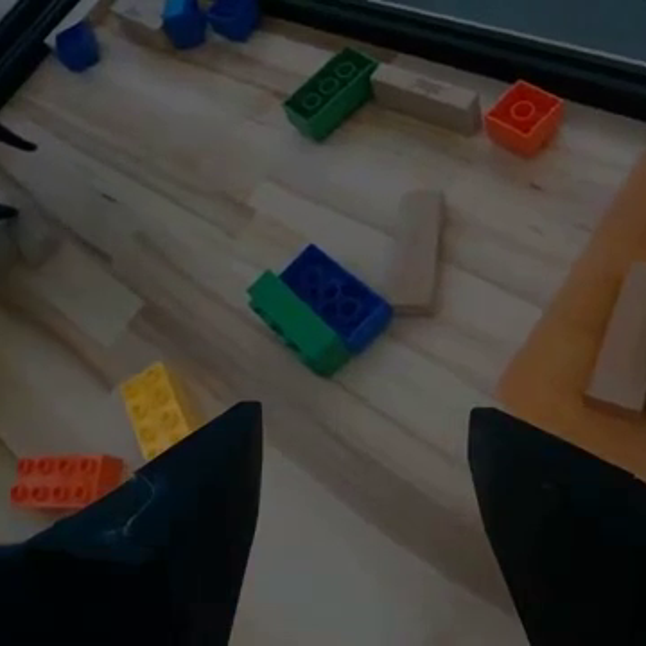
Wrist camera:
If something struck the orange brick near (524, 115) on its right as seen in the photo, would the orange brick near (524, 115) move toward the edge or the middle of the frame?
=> the middle
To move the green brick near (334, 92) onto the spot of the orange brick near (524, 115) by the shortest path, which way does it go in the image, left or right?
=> right
